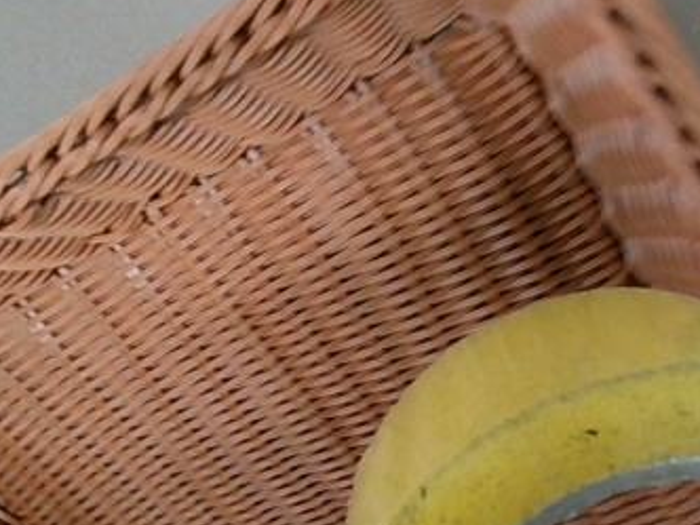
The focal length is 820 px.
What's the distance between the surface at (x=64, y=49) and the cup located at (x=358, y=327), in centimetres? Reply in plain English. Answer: I don't see any cup in this image.
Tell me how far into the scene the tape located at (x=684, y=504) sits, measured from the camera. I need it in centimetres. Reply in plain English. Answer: The depth of the tape located at (x=684, y=504) is 28.0 cm.
